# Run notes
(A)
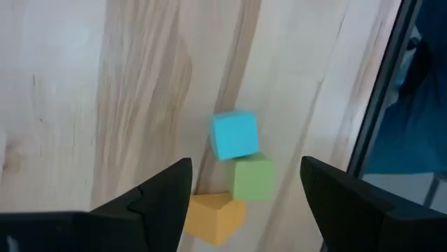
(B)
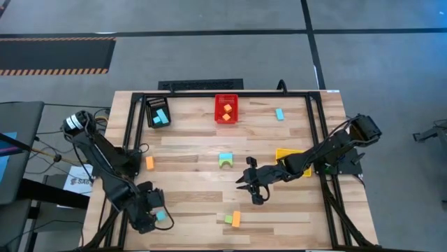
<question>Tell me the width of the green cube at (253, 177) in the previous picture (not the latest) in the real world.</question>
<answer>About 3.0 cm.</answer>
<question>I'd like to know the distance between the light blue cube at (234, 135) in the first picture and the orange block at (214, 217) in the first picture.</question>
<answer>About 6.3 cm.</answer>
